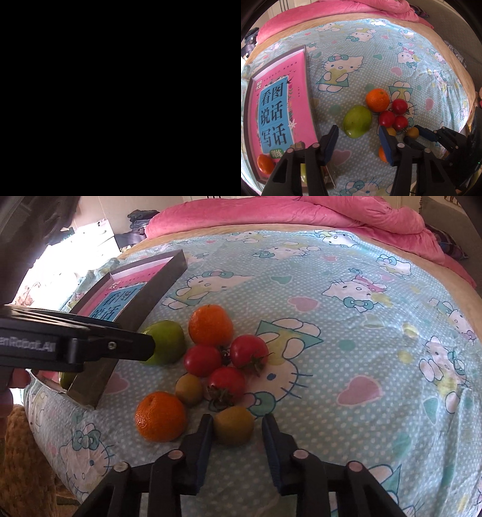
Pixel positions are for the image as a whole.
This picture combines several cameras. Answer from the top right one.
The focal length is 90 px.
### Teleop here, how wide is the green fruit @ 357,121 so I can set the jaws, in millimeters? Format: JSON
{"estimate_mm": 51}

### The bed @ 376,52 or the green fruit @ 357,121, farther from camera? Format: JSON
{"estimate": "bed"}

